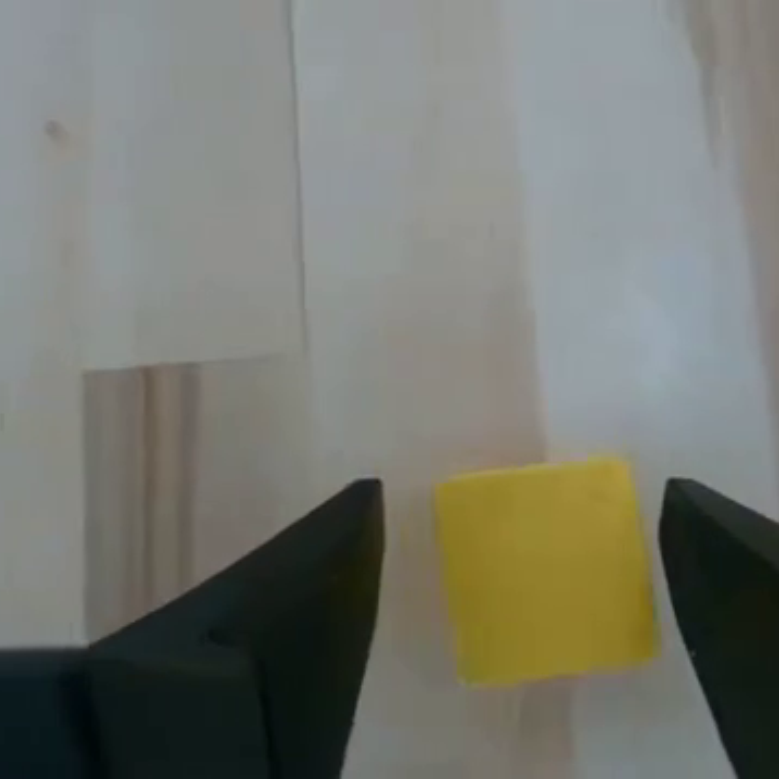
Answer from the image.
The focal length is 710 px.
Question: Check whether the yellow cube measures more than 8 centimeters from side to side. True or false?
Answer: False

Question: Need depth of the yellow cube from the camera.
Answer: 10.6 centimeters

